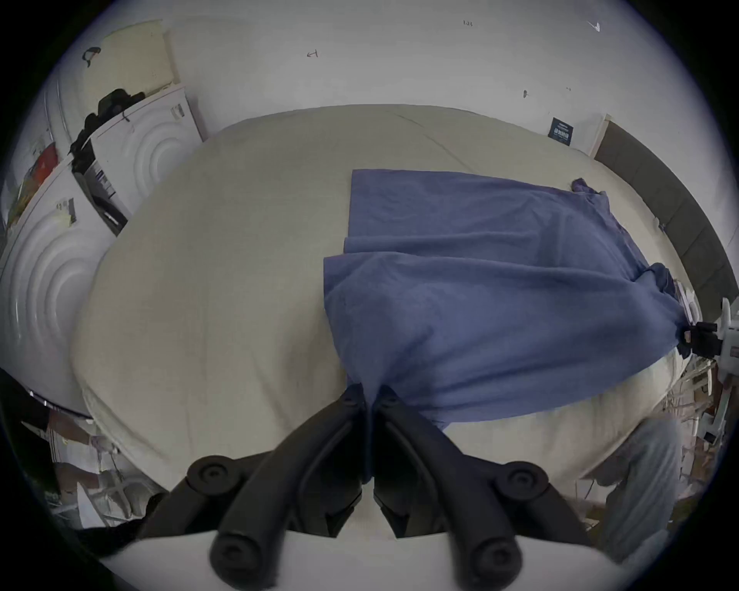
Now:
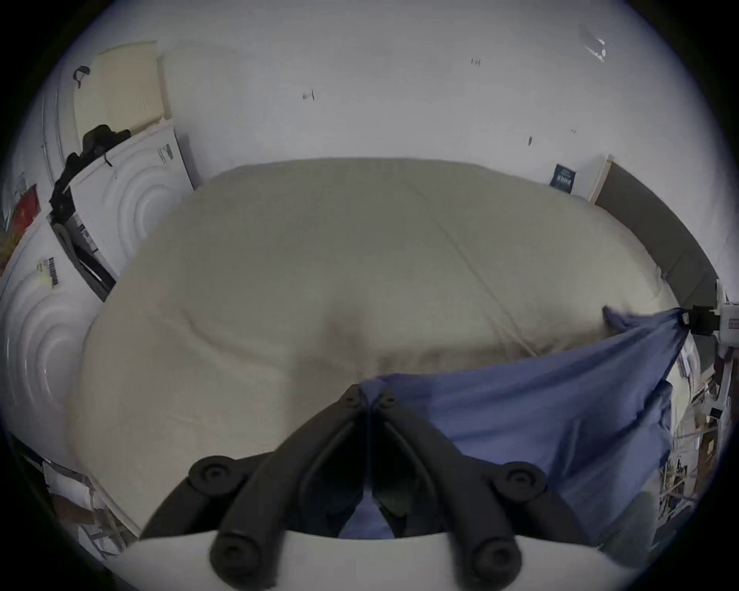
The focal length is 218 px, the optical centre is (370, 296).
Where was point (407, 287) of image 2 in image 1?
[401, 166]
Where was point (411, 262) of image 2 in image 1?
[405, 154]
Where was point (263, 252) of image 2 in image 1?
[278, 157]
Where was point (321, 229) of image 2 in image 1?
[328, 141]
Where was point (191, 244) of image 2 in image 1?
[210, 167]
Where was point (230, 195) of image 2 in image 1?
[243, 135]
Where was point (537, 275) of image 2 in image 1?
[521, 175]
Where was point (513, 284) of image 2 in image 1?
[497, 175]
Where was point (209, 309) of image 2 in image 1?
[230, 192]
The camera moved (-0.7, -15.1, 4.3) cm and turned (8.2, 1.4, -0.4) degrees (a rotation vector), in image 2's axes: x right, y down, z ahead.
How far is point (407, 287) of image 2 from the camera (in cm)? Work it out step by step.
Same point in image 1: (401, 166)
Lens distortion: too large to triangulate
Estimated depth ~ 29.3 cm
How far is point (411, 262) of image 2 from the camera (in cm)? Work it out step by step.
Same point in image 1: (405, 154)
Lens distortion: too large to triangulate
Estimated depth ~ 32.6 cm
